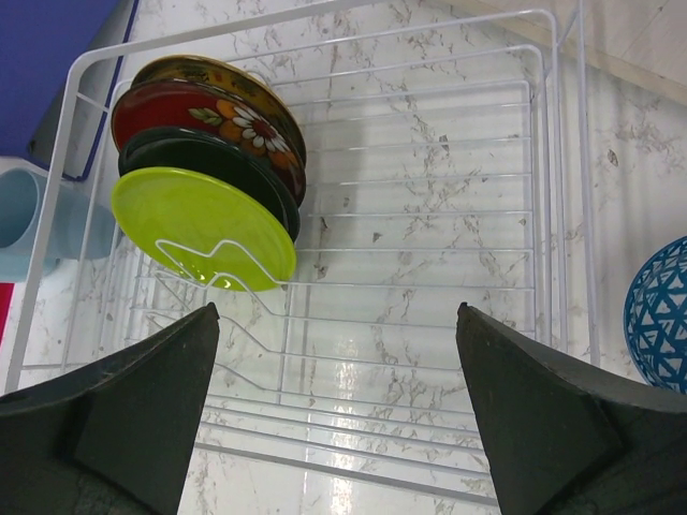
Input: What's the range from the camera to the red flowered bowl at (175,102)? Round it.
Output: 29 cm
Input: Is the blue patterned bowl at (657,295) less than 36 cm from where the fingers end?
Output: yes
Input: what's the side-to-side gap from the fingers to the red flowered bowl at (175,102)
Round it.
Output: 11 cm to the left
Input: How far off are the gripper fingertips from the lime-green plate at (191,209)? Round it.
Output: 20 cm
